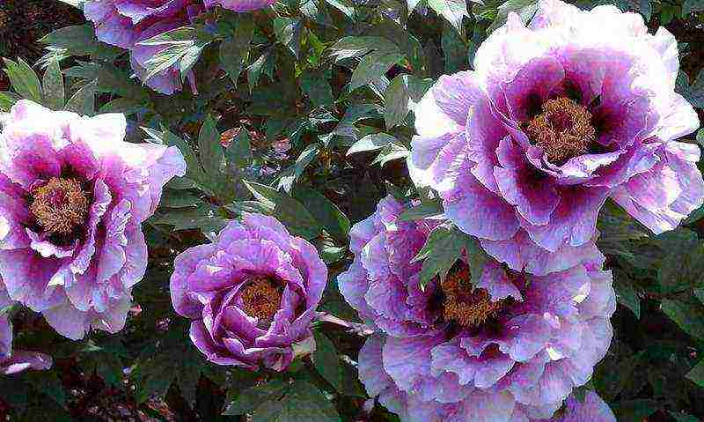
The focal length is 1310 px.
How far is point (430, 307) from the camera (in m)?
0.902
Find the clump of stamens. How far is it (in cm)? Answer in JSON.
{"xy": [562, 129], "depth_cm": 83.3}
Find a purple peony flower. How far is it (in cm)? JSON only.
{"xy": [250, 293], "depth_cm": 88.3}
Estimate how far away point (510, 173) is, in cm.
79.4
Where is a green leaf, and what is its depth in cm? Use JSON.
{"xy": [286, 210], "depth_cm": 94.2}
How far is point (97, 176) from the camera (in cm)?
87.9
